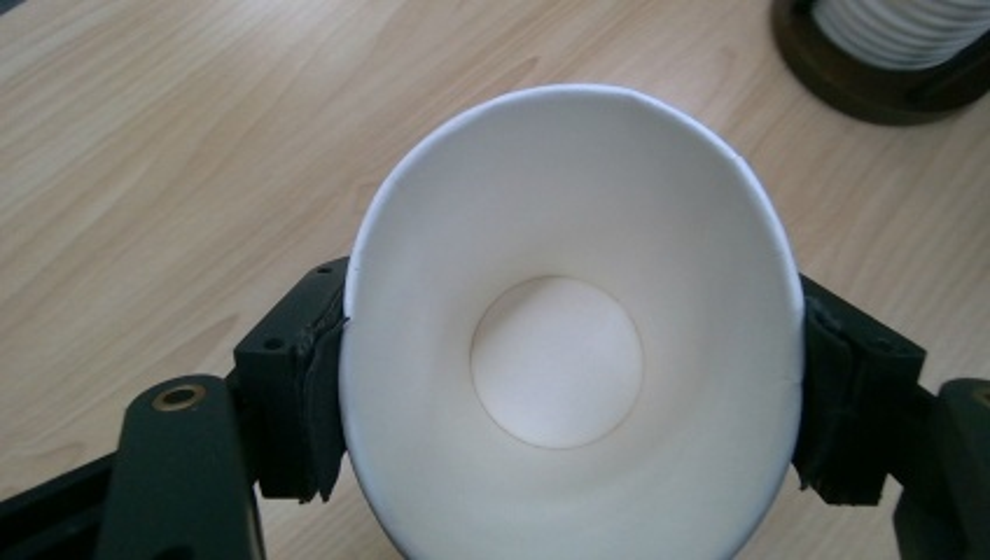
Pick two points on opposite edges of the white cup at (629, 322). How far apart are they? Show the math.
Physical size ≈ 7.2 cm
Endpoints: (351, 322), (802, 322)
Size in pixels = 802 - 351 = 451 px
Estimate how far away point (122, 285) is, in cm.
20.5
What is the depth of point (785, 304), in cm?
8.1
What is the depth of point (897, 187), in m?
0.226
